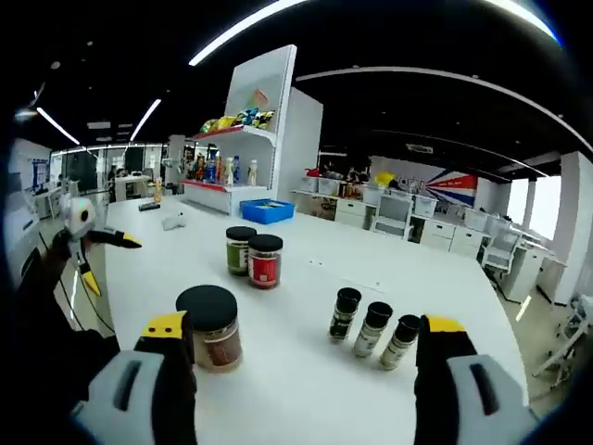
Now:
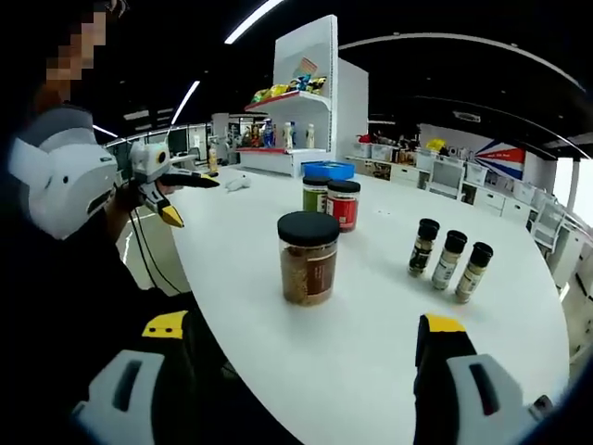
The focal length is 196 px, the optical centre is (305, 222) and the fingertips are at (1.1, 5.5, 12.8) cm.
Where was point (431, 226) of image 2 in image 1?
[350, 299]
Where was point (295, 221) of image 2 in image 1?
[193, 299]
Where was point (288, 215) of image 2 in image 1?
[187, 291]
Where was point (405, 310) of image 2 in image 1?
[319, 383]
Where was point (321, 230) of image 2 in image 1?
[217, 314]
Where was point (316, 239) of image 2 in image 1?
[211, 324]
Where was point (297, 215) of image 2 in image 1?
[195, 292]
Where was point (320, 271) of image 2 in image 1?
[220, 349]
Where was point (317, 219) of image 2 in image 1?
[212, 301]
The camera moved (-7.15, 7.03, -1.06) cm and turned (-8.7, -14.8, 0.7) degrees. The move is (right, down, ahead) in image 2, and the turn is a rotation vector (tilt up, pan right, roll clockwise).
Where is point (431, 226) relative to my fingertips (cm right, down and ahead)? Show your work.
Match in image 1: (350, 299)
Lens distortion: too large to triangulate
Depth ≈ 29.2 cm
Right of the camera ≈ 21.9 cm
Down from the camera ≈ 0.7 cm
Offset = (right, down, depth) - fingertips = (21.9, 0.7, 29.2) - (1.1, 5.5, 12.8) = (20.8, -4.8, 16.4) cm
If I closed now, would that point be between the fingertips? no
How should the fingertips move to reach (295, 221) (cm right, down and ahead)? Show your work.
Match in image 1: (193, 299)
Lens distortion: too large to triangulate
Depth ≈ 27.0 cm
Right of the camera = (x - centre x) · depth / focal length = (295 - 305) · 27.0 / 196 = -1.4 cm
Down from the camera = (y - centre y) · depth / focal length = (221 - 222) · 27.0 / 196 = -0.1 cm
Offset = (right, down, depth) - fingertips = (-1.4, -0.1, 27.0) - (1.1, 5.5, 12.8) = (-2.5, -5.6, 14.2) cm
If I closed now, would that point be between the fingertips? no
